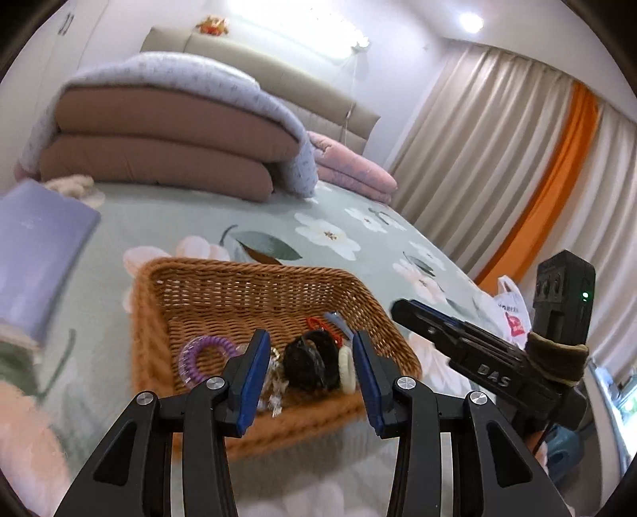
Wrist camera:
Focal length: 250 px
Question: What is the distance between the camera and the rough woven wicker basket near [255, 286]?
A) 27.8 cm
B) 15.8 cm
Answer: A) 27.8 cm

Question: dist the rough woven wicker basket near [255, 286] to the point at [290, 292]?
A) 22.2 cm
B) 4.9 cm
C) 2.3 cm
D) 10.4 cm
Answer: B) 4.9 cm

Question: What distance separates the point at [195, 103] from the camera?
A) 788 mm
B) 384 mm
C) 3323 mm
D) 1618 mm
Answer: B) 384 mm

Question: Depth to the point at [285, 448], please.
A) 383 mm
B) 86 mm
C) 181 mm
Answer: C) 181 mm

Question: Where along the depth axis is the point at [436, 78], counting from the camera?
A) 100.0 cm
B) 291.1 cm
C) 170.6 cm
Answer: C) 170.6 cm

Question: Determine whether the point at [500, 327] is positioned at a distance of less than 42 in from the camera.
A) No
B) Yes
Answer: B) Yes

